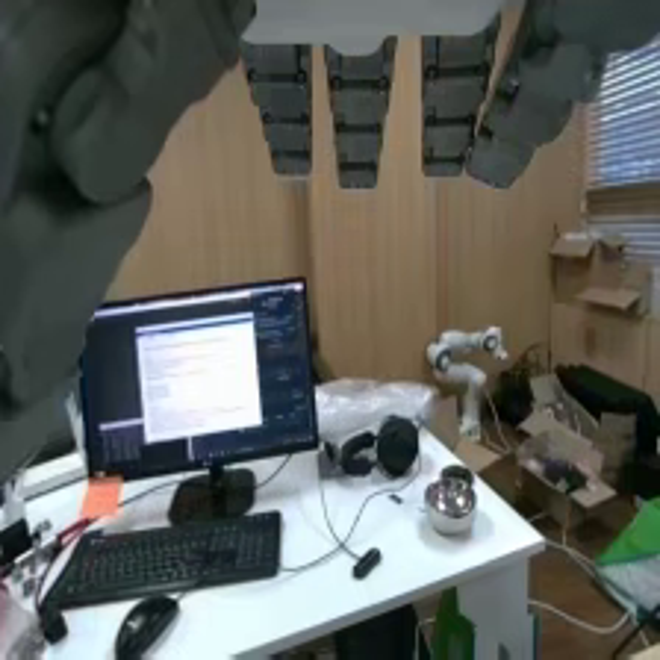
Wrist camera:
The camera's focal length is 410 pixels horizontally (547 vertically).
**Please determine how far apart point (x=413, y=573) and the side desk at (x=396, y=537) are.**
Just about 0.09 meters.

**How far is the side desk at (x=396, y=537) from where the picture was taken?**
0.86 meters from the camera.

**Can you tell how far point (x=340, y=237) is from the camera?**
It's roughly 2.62 meters from the lens.

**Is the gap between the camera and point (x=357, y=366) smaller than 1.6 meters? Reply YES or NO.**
NO

